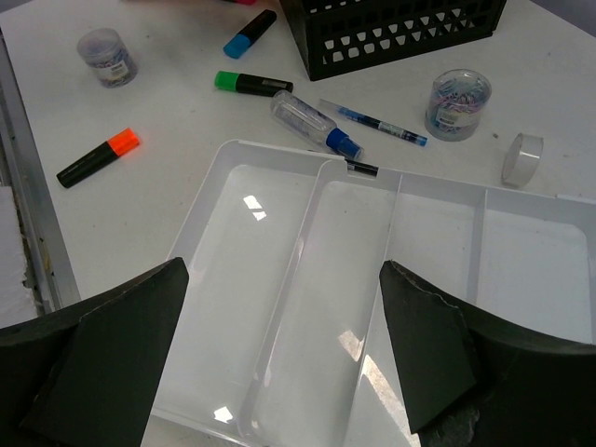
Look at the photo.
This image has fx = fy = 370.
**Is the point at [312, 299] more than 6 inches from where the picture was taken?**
Yes

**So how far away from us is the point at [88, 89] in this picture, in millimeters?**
Looks like 530 millimeters.

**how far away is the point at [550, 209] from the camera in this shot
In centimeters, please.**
34.2 centimeters from the camera.

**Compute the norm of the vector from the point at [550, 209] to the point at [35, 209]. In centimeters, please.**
Just about 57.7 centimeters.

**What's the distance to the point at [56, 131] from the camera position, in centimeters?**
Close to 49.6 centimeters.

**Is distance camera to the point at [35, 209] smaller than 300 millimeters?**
No

